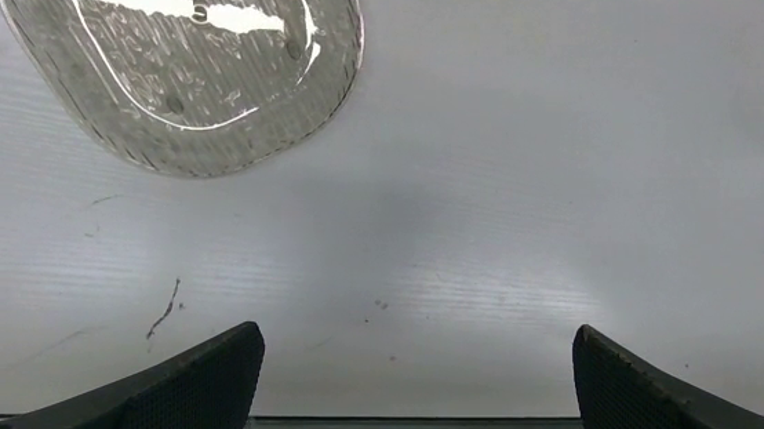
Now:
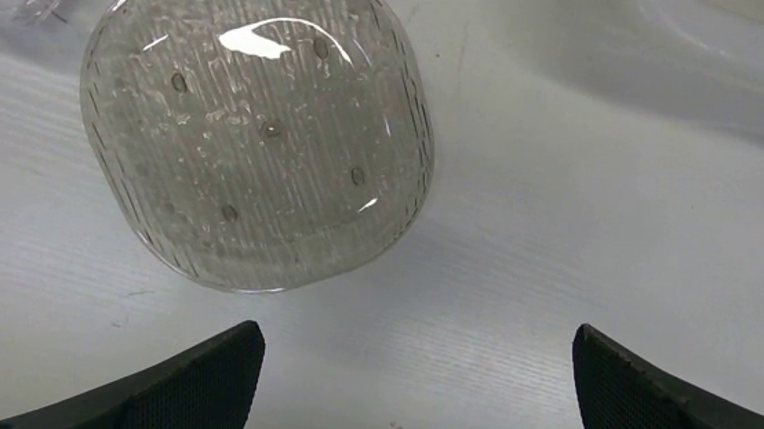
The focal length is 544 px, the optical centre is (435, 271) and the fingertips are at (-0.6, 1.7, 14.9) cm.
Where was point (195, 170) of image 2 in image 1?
[132, 66]
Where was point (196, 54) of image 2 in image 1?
out of view
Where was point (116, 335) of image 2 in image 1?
[91, 245]
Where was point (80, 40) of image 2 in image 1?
out of view
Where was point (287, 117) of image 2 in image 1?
out of view
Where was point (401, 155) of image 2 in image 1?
[332, 18]
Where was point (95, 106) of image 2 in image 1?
[14, 2]
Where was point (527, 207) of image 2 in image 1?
[465, 59]
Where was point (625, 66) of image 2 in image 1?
out of view
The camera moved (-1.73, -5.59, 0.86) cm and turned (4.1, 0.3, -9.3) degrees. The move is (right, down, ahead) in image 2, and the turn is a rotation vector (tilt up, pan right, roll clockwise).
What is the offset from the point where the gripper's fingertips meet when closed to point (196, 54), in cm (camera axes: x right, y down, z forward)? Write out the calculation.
Same point in image 1: out of view, so can't triangulate
Depth by eye ≈ 24.1 cm
Right of the camera = (x − centre x) × depth / focal length = (196 − 435) × 24.1 / 544 = -10.6 cm
Down from the camera = (y − centre y) × depth / focal length = (54 − 271) × 24.1 / 544 = -9.6 cm
Offset = (right, down, depth) − fingertips = (-10.6, -9.6, 24.1) − (-0.6, 1.7, 14.9) = (-10.0, -11.3, 9.2) cm
Between the fingers? no
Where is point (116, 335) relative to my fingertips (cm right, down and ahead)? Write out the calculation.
Same point in image 1: (91, 245)
Lens distortion: small
With the camera's turn undone = (91, 245) rotated by (-4.1, -0.3, 9.3) degrees = (94, 228)
Parallax in y = 228 − 335 = -107 px
Pixels from centre = 228 − 271 = -43 px
Depth = (focal length × move down − pixels from centre × move ahead) / parallax = (544 × (-5.59) − (-43) × 0.86) / (-107) = (-3040.96 − (-36.98)) / (-107) = -3003.98 / (-107) = 28.1 cm
Right of the camera ≈ -16.7 cm
Down from the camera ≈ 3.4 cm
Offset = (right, down, depth) − fingertips = (-16.7, 3.4, 28.1) − (-0.6, 1.7, 14.9) = (-16.1, 1.7, 13.2) cm
Between the fingers? no
